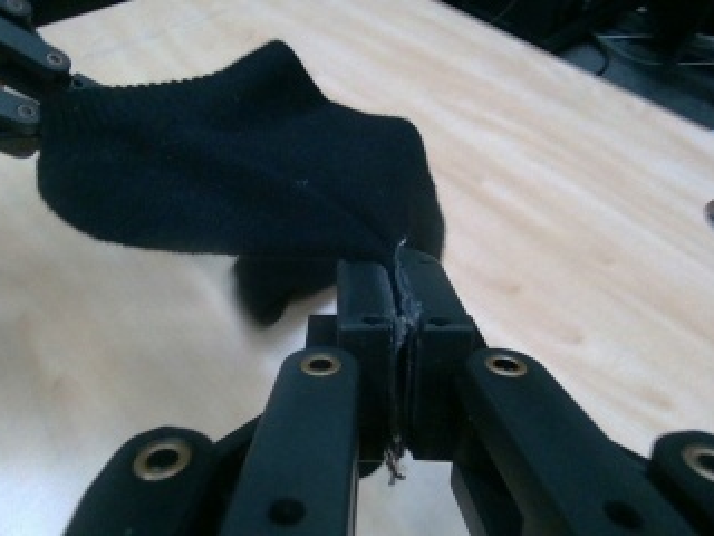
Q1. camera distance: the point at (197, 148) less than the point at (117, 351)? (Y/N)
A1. Y.

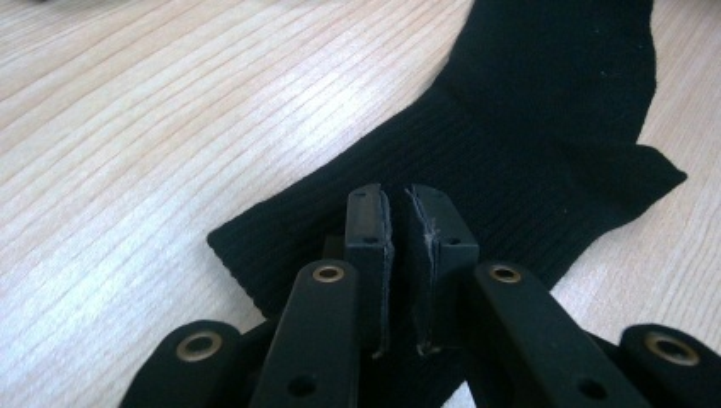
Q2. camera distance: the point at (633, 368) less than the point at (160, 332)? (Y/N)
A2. Y.

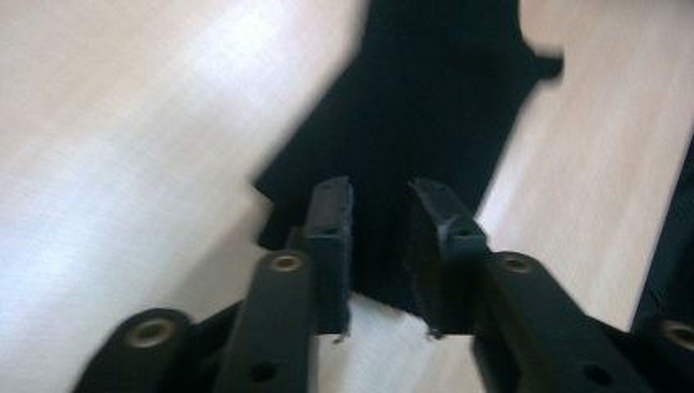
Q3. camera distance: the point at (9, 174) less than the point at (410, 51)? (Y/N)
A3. Y.

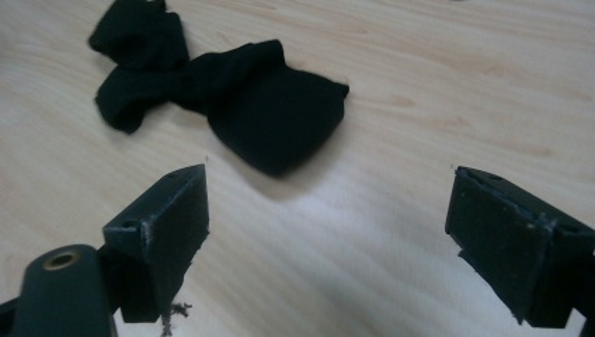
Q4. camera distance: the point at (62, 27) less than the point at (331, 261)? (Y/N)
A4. N.

